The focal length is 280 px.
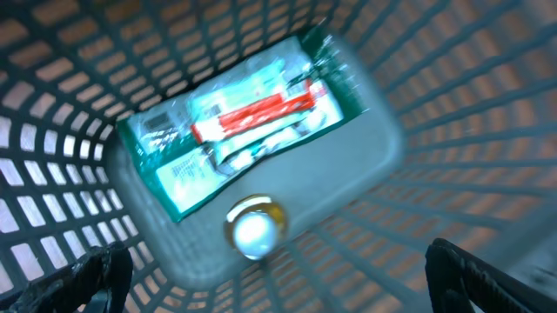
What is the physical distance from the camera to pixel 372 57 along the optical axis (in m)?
0.377

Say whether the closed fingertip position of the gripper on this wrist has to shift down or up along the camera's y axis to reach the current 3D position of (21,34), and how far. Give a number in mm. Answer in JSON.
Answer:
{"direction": "up", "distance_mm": 114}

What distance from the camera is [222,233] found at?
0.347 metres

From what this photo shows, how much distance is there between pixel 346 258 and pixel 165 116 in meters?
0.259

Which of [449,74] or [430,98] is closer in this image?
[449,74]

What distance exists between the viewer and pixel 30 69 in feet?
0.685

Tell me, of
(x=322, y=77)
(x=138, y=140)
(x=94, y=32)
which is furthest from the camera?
(x=322, y=77)

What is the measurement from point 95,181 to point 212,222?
0.136m

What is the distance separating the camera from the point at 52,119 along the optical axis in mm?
254

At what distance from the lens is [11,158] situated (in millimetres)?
218

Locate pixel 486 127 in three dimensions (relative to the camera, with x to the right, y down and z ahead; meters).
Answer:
(0.196, -0.028, 0.266)

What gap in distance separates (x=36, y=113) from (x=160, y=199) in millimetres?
146

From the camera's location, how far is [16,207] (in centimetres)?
20.4

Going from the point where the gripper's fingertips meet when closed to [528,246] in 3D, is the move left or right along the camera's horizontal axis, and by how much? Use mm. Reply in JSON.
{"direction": "right", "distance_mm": 145}

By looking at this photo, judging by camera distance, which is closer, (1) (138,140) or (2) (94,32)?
(2) (94,32)

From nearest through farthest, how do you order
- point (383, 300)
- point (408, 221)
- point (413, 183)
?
point (383, 300), point (408, 221), point (413, 183)

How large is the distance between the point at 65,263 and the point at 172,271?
0.433 ft

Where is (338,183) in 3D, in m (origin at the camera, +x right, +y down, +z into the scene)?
(0.077, 0.035, 0.378)

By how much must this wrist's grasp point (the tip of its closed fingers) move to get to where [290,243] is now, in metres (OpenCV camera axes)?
(0.013, 0.071, 0.245)

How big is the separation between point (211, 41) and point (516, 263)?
0.311m

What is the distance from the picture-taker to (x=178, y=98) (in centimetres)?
34.1

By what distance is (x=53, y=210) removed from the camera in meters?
0.232

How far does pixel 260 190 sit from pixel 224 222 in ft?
0.193

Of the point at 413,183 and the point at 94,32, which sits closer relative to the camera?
the point at 94,32

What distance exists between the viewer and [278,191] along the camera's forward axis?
0.366 metres

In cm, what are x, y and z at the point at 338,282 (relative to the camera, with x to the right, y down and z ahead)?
(4.6, 9.9, 22.2)

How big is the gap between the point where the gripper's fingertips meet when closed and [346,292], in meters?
0.137
